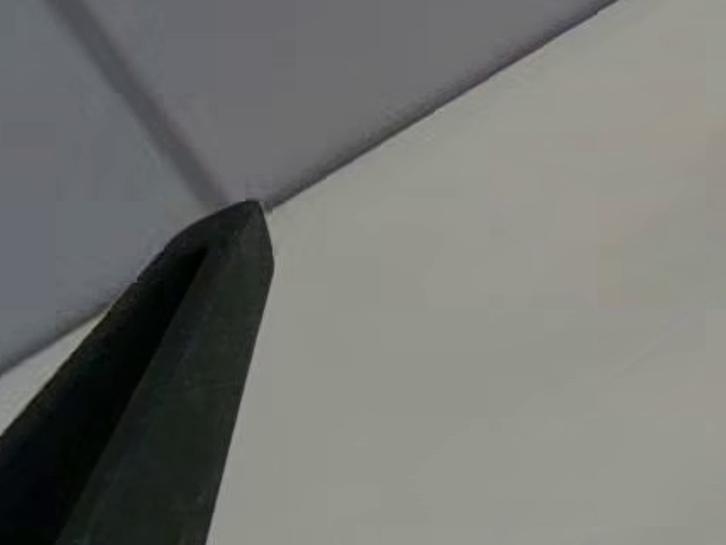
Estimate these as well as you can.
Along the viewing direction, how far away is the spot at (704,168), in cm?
36.3 cm

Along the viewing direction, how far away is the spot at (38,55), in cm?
36.5 cm

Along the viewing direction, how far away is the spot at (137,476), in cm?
8.9 cm

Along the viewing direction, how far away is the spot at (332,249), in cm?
40.5 cm

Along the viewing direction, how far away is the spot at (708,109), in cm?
37.9 cm

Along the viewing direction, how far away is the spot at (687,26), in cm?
40.8 cm

